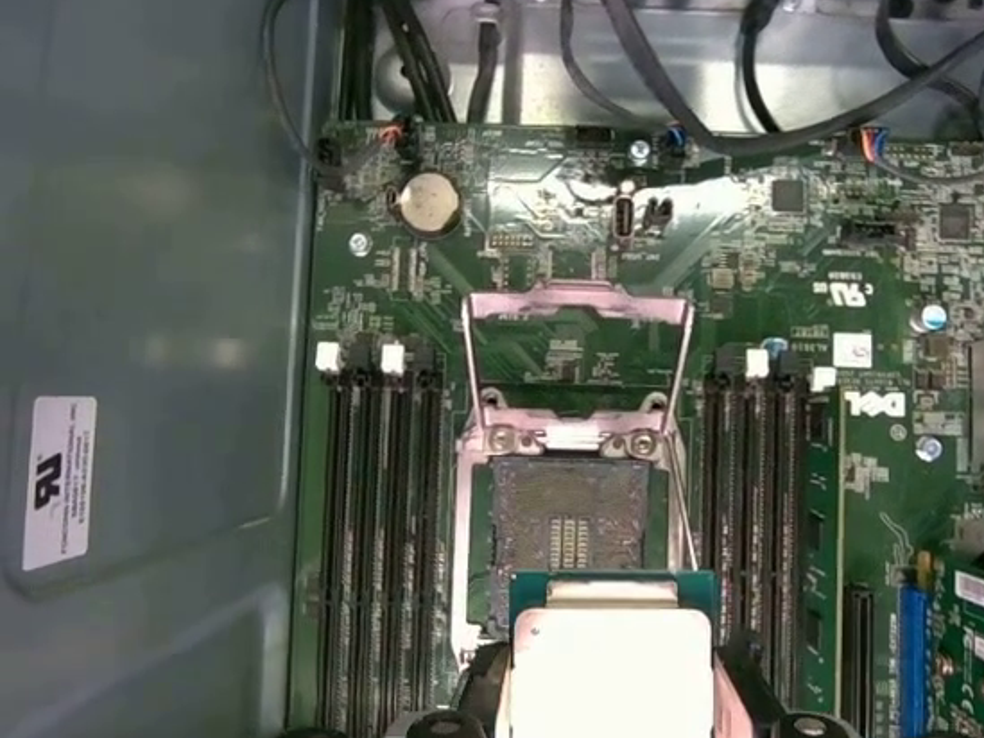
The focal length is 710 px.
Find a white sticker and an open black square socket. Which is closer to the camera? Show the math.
White sticker: at (58, 484), depth ~ 12.7 cm
Open black square socket: at (570, 518), depth ~ 23.5 cm
Depths: 12.7 < 23.5
Closer: white sticker
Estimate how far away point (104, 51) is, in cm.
13.4
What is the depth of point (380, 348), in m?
0.227
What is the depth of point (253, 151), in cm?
20.1
